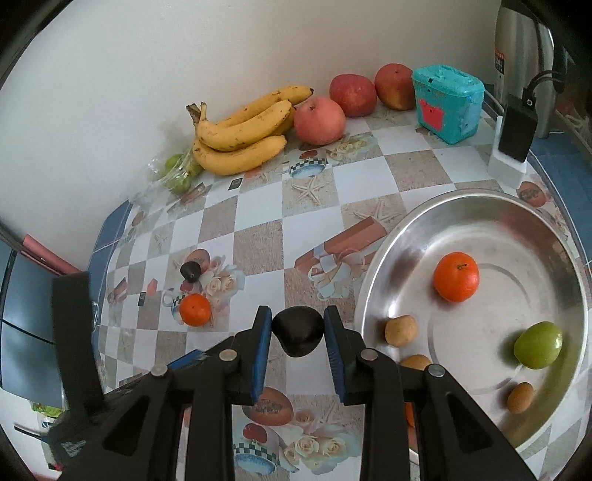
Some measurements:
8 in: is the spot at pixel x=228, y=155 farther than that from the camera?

Yes

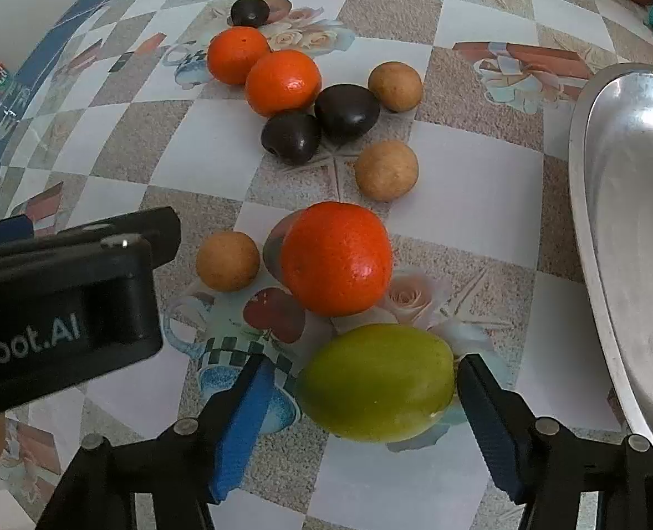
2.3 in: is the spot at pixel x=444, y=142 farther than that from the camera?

Yes

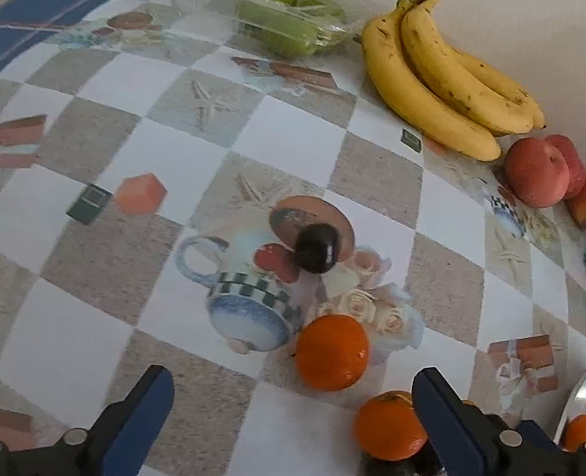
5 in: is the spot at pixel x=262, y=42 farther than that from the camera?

Yes

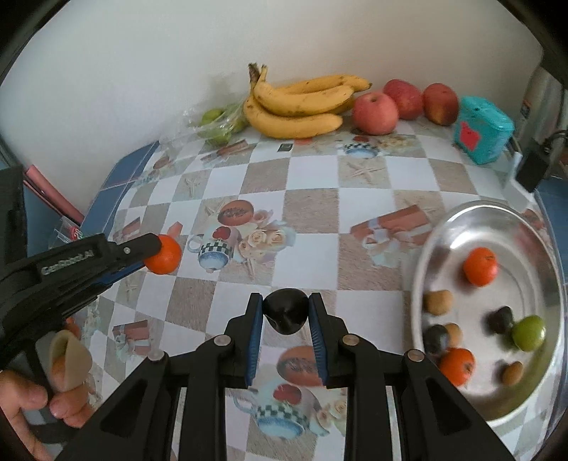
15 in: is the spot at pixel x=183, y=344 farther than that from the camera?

No

